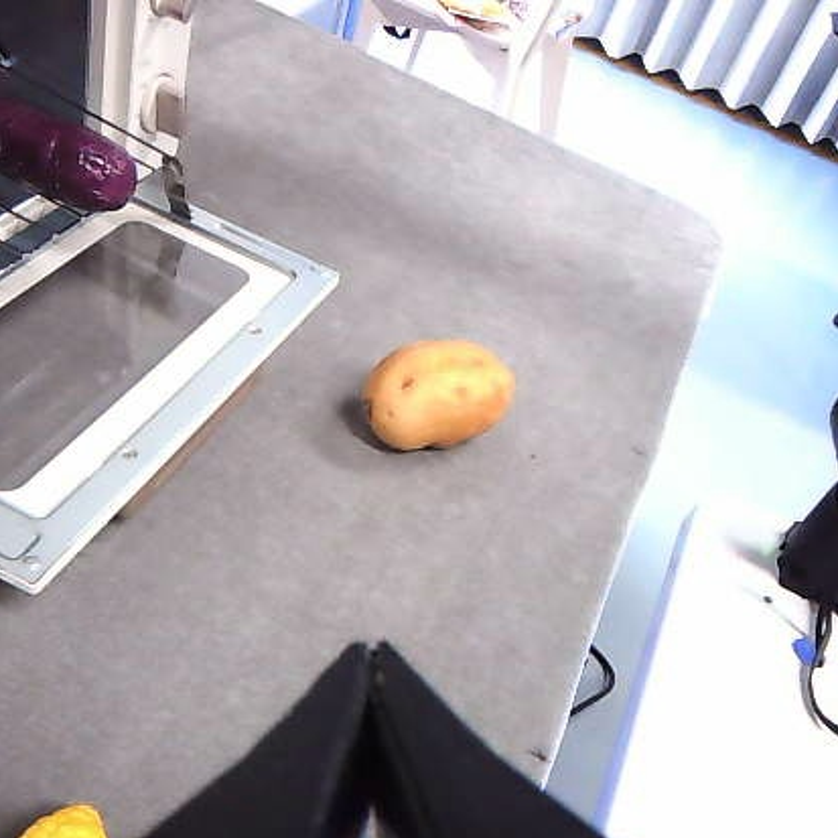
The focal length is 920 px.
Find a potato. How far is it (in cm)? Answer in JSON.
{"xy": [439, 392], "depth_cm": 52.0}
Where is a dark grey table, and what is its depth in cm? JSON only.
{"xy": [315, 508], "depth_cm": 50.6}
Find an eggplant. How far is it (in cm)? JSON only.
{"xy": [11, 130], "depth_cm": 46.6}
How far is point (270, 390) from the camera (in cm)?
55.9
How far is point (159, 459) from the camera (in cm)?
43.9
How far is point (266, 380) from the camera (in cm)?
56.3
